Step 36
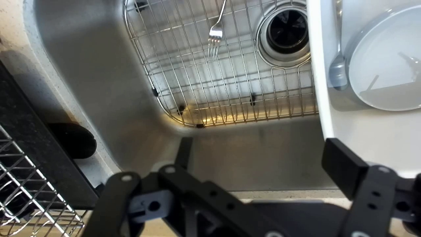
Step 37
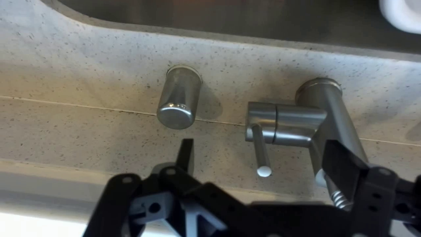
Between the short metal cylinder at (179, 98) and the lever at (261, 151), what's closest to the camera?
The lever.
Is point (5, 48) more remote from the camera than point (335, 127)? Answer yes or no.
Yes.
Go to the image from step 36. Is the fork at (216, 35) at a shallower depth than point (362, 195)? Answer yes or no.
No.
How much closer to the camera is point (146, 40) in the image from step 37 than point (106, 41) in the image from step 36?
21.2 cm.
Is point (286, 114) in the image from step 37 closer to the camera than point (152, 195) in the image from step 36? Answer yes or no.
No.
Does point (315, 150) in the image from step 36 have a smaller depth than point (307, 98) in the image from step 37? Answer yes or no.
No.
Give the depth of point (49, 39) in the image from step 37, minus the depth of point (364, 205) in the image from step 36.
19.8 cm.
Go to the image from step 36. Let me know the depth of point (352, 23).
40.7 cm.
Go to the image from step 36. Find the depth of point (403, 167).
35.6 cm.
